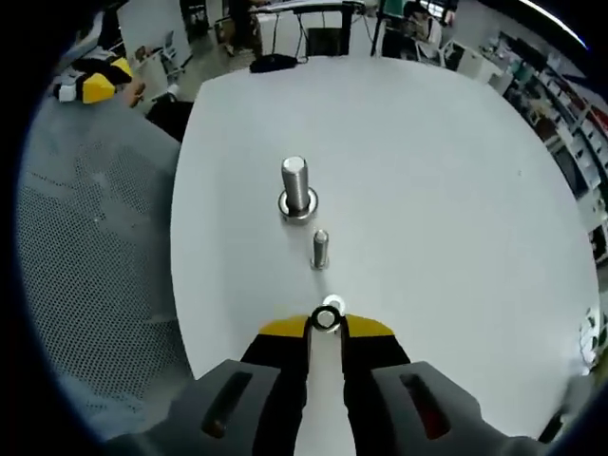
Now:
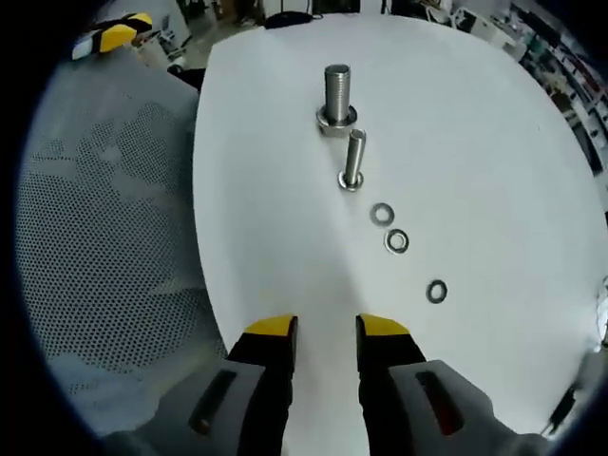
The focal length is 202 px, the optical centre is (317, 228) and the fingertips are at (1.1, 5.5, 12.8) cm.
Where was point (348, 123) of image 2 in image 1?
[309, 212]
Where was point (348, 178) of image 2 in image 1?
[316, 262]
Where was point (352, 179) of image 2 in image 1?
[321, 263]
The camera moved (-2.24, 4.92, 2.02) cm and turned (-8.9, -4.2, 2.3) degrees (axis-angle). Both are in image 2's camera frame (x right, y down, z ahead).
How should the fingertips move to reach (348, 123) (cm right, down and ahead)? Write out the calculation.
Same point in image 1: (309, 212)
Lens distortion: too large to triangulate
Depth by eye ≈ 15.7 cm
Right of the camera ≈ 2.7 cm
Down from the camera ≈ -9.1 cm
Offset = (right, down, depth) - fingertips = (2.7, -9.1, 15.7) - (1.1, 5.5, 12.8) = (1.6, -14.6, 2.9) cm
Would the fingertips close on that exact spot? no
